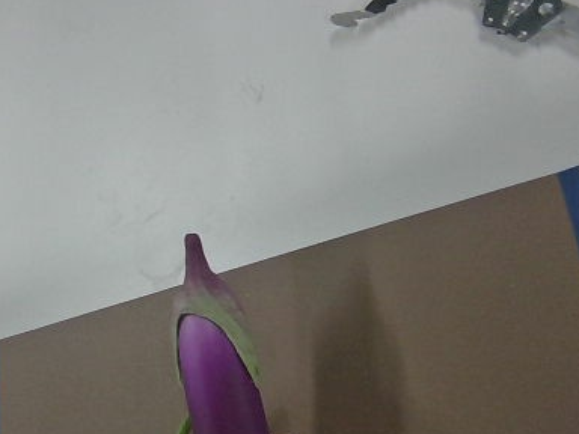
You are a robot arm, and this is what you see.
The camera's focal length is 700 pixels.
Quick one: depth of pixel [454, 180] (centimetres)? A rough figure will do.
Maybe 47 centimetres.
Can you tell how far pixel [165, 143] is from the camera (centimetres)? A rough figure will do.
The camera is 60 centimetres from pixel [165, 143].
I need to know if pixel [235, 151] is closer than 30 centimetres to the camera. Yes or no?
no
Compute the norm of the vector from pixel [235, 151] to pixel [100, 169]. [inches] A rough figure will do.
approx 6 inches
